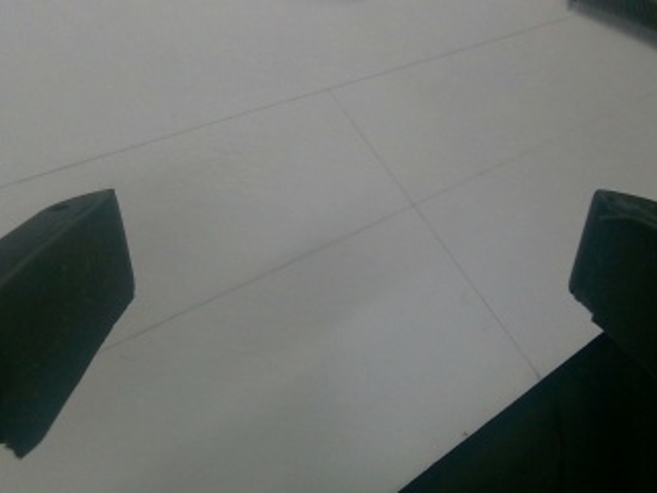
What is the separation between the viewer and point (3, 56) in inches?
9.19

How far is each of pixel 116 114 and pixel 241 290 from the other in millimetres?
120

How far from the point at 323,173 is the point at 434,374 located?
118 millimetres

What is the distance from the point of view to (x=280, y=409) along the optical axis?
7.11 inches

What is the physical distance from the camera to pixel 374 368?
198 mm

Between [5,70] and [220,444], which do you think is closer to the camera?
[220,444]

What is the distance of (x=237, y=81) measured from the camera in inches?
10.30

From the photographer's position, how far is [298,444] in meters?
0.176

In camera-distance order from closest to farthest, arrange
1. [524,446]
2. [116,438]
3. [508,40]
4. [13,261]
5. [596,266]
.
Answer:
[13,261] → [596,266] → [116,438] → [524,446] → [508,40]

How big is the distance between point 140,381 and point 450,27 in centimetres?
31.3

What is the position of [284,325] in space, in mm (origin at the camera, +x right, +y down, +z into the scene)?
(-20, 35, 198)

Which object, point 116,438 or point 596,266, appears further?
point 116,438

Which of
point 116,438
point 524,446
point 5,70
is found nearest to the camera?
point 116,438

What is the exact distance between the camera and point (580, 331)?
0.757ft

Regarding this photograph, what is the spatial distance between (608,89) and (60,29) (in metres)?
0.374

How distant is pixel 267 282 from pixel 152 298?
0.051 meters

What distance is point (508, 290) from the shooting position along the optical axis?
0.765 ft

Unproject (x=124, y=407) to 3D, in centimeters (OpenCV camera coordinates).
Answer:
(-7.8, 6.2, 16.8)

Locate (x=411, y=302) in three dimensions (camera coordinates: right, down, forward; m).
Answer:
(0.040, 0.028, 0.217)

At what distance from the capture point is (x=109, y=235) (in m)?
0.080

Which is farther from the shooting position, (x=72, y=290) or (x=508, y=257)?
(x=508, y=257)

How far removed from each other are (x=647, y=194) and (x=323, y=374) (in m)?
0.248

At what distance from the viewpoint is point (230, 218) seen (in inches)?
8.57
